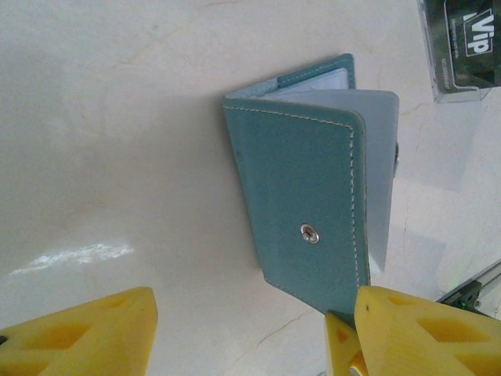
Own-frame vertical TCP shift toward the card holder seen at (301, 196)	up
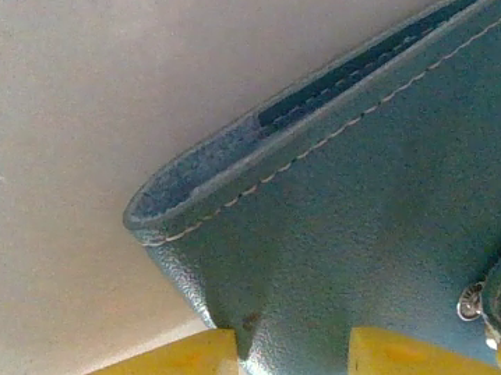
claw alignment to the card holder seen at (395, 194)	0.7in to the right; 1.0in up
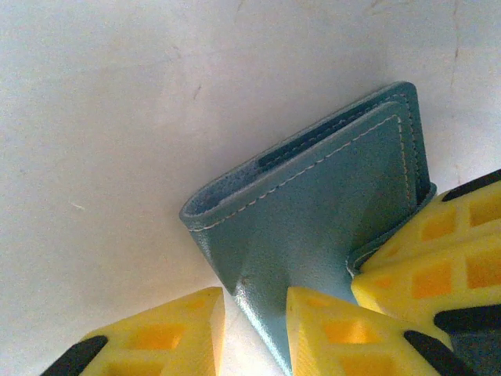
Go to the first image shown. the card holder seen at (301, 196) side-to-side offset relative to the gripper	0.7in to the right
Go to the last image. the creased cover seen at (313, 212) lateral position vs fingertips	0.6in to the right
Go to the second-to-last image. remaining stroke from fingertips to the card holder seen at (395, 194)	0.4in
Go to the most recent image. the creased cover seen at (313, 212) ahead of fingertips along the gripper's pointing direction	0.3in
